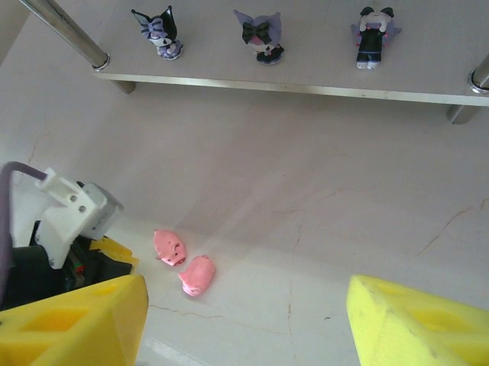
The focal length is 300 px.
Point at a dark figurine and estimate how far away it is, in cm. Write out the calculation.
Position in the image: (158, 30)
Endpoints: (144, 37), (176, 27)
Size in the image = sqrt((176 - 144)^2 + (37 - 27)^2) = 34 px
Physical size: about 3.9 cm
Depth = focal length * physical size / size in the image = 300 * 3.9 / 34 = 34.4 cm
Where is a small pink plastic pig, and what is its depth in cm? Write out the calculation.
Position in the image: (195, 278)
Endpoints: (184, 290), (211, 262)
Size in the image = sqrt((211 - 184)^2 + (290 - 262)^2) = 39 px
Physical size: about 4.5 cm
Depth = focal length * physical size / size in the image = 300 * 4.5 / 39 = 34.6 cm
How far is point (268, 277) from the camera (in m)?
0.34
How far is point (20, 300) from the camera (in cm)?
23.9
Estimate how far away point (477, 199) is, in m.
0.30
